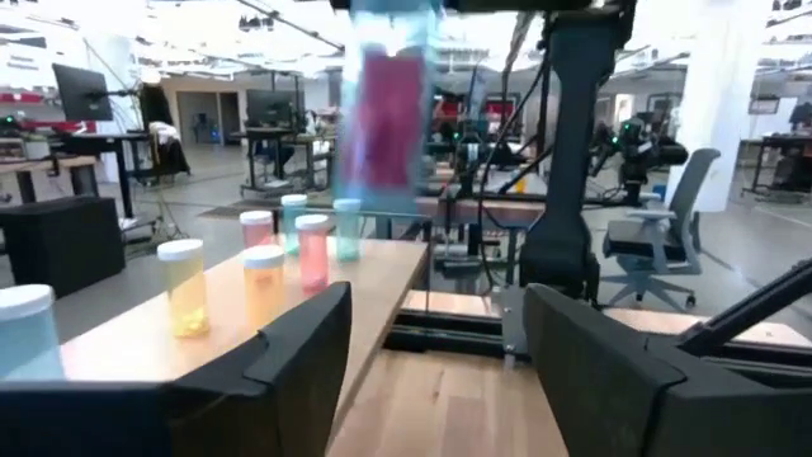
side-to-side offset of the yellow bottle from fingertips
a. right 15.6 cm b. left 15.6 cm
b

